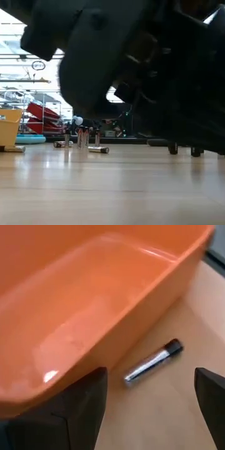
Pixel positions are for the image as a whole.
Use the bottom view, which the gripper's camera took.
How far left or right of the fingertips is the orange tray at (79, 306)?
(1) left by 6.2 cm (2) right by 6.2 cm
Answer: 1
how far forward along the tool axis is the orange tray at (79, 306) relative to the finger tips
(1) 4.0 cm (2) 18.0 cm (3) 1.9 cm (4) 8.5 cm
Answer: 4
